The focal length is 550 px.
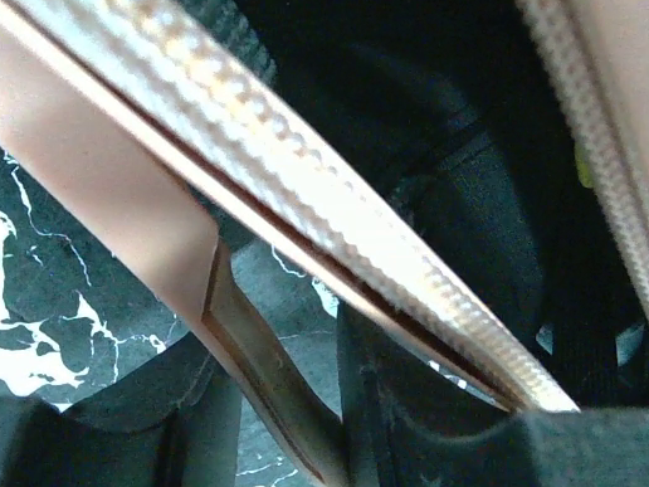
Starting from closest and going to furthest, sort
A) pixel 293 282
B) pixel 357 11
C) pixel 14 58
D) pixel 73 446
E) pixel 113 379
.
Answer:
pixel 73 446 → pixel 14 58 → pixel 357 11 → pixel 113 379 → pixel 293 282

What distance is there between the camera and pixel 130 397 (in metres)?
0.078

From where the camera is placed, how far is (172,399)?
78 millimetres

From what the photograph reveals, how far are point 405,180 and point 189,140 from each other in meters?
0.095

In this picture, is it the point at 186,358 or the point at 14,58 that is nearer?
the point at 14,58

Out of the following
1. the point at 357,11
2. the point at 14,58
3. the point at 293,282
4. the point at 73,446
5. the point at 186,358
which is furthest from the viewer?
the point at 293,282

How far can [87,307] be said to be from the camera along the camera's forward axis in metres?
0.154

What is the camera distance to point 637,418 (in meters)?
0.035

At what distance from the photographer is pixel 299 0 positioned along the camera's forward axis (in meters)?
0.140

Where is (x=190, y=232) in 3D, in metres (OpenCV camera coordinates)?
(-0.023, -0.002, 0.091)

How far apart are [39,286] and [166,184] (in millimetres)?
81

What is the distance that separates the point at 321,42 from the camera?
5.75 inches

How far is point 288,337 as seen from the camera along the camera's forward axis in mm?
198

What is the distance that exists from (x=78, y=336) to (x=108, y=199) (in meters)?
0.086

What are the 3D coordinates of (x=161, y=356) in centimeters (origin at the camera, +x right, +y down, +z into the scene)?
(-3.0, 2.1, 9.7)

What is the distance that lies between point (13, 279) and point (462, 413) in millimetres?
122

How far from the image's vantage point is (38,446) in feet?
0.121

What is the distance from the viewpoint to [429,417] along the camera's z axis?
71 mm

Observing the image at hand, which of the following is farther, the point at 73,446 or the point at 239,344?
the point at 239,344

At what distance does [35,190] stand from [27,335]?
4.2 centimetres

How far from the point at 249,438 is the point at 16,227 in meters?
0.117

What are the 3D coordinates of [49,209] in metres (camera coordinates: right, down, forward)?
(-0.072, -0.009, 0.139)

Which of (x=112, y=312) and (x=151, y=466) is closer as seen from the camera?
(x=151, y=466)
